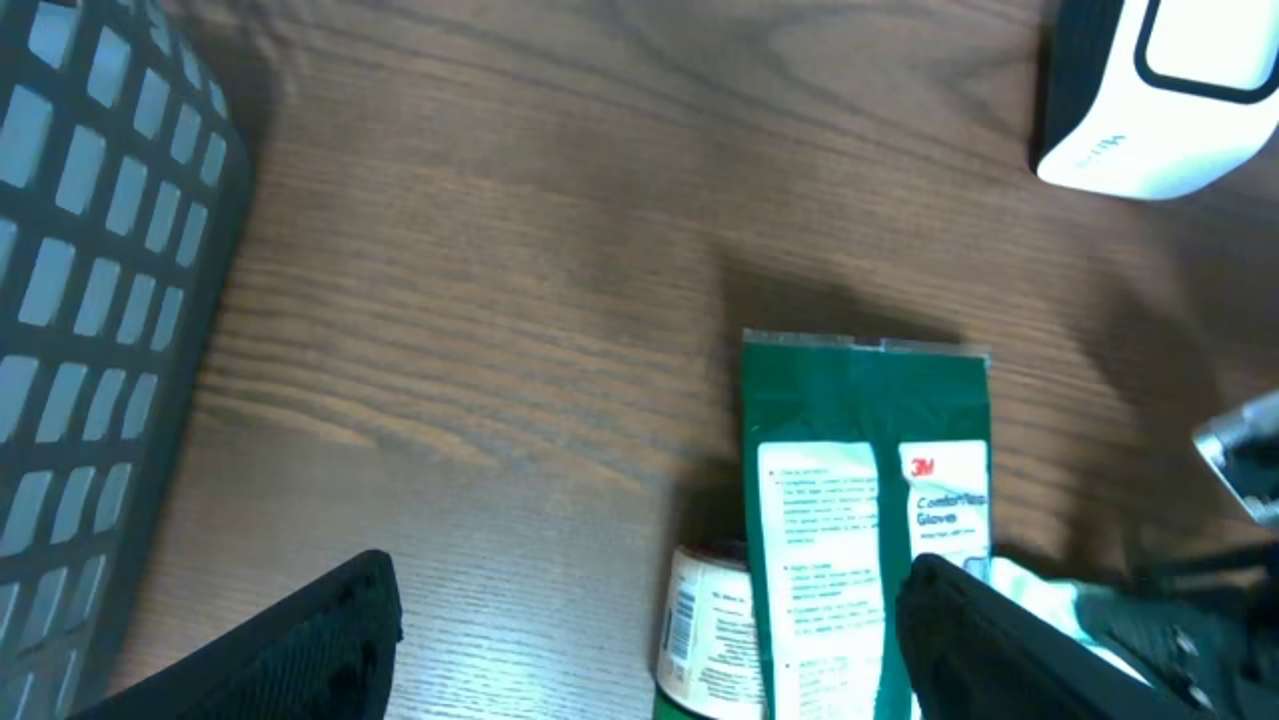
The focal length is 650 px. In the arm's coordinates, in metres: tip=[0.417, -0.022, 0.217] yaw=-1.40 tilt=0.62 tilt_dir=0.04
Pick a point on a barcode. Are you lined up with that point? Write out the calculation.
Barcode: pixel (682, 623)
Where the gripper would land if lowered vertically: (598, 502)
Gap right in the image ≈ 0.034 m
Gap up in the image ≈ -0.045 m
Image right, in the arm's axes = (cos(yaw), sin(yaw)) = (cos(-1.40), sin(-1.40)) = (0.170, -0.985)
Image up, in the arm's axes = (-sin(yaw), cos(yaw)) = (0.985, 0.170)
Move = gap right × image right + gap up × image up = 0.034 × (0.170, -0.985) + (-0.045) × (0.985, 0.170) = (-0.039, -0.041) m
New position = tip + move = (0.417, -0.022) + (-0.039, -0.041) = (0.378, -0.063) m
Distance to move = √((-0.039)² + (-0.041)²) = 0.057 m
Lined up (within 0.02 m)? 0.057 ≥ 0.02, so no
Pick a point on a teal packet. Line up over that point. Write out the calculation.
Teal packet: pixel (864, 413)
Where the gripper would land if lowered vertically: (598, 502)
Gap right in the image ≈ 0.099 m
Gap up in the image ≈ 0.039 m
Image right, in the arm's axes = (cos(yaw), sin(yaw)) = (cos(-1.40), sin(-1.40)) = (0.170, -0.985)
Image up, in the arm's axes = (-sin(yaw), cos(yaw)) = (0.985, 0.170)
Move = gap right × image right + gap up × image up = 0.099 × (0.170, -0.985) + 0.039 × (0.985, 0.170) = (0.055, -0.091) m
New position = tip + move = (0.417, -0.022) + (0.055, -0.091) = (0.472, -0.113) m
Distance to move = √(0.055² + (-0.091)²) = 0.106 m
Lined up before moving (within 0.02 m)? 0.106 ≥ 0.02, so no
